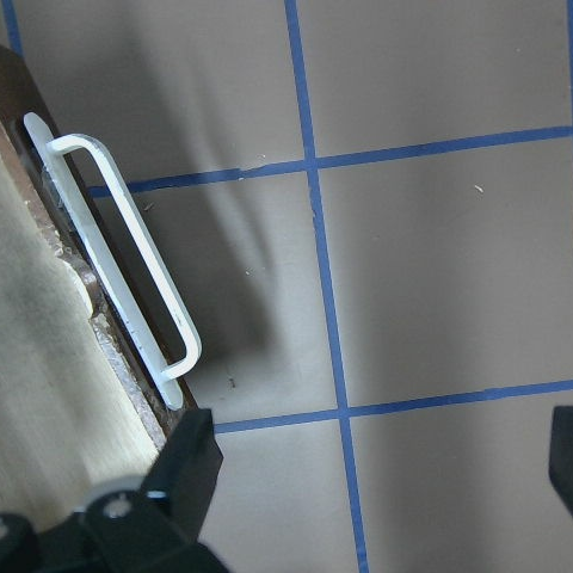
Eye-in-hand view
Q1. Would lining up on the long white bar handle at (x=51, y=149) mean heading right? (yes/no)
A1. No

Q2. How far must I push the gripper forward so the fingertips line up with the long white bar handle? A rough figure will do. Reply in plain English.
A2. Along the tool axis, the long white bar handle sits beyond the tool tip by 8 in.

Q3. In the wrist-mounted camera's picture, how far above or below the tool's aim does the long white bar handle appear? A rough figure will do. Reply in plain English.
A3. Measured in the wrist cam image, the long white bar handle's vertical distance from the end effector's aim line is 3 in up.

